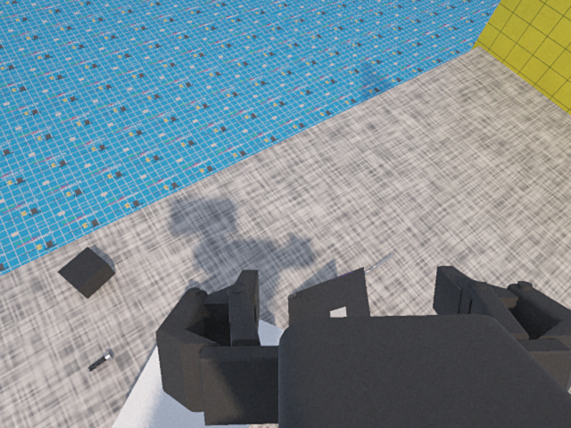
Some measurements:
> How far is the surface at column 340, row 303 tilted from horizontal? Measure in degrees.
~55 deg
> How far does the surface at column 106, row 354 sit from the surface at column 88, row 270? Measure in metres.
~0.088 metres
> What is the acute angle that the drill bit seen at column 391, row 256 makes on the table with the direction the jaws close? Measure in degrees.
~34 deg
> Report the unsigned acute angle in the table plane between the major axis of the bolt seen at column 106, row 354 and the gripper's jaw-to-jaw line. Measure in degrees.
~39 deg
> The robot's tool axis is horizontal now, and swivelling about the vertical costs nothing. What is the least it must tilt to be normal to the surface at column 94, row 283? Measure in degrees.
~1 deg
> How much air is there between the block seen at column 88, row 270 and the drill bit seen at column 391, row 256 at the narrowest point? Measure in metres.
~0.277 metres
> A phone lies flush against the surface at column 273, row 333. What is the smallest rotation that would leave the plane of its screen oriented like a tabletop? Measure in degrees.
~0 deg
